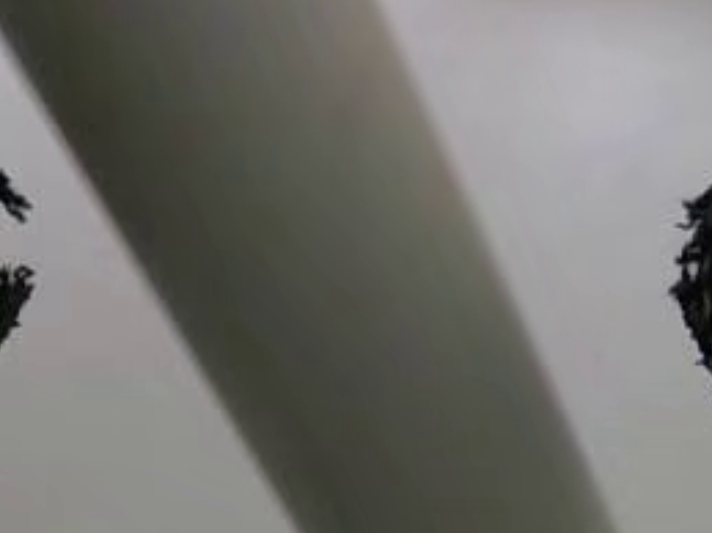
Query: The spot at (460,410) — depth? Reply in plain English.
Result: Around 0.08 m.
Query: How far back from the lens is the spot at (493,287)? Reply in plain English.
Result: Estimated at 0.08 m.
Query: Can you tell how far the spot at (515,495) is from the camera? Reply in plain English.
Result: 0.08 m, roughly.
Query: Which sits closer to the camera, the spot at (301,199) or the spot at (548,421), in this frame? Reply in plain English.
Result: Should be the spot at (301,199).
